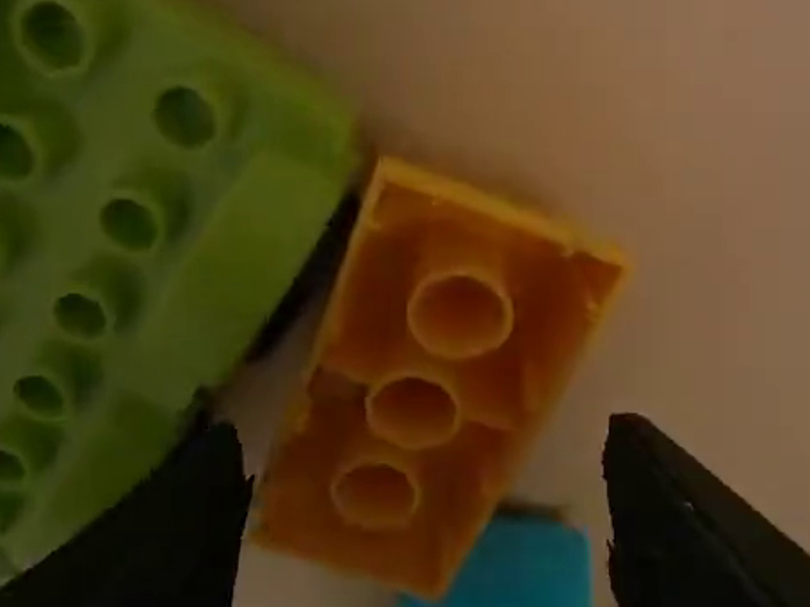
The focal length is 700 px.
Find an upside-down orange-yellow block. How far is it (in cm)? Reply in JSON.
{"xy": [463, 314], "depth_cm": 8.7}
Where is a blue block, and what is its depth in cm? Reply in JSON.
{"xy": [517, 572], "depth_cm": 11.8}
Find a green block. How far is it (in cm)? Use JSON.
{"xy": [72, 180], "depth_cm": 8.4}
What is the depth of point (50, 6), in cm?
7.6
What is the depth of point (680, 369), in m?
0.11
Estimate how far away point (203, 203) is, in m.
0.08
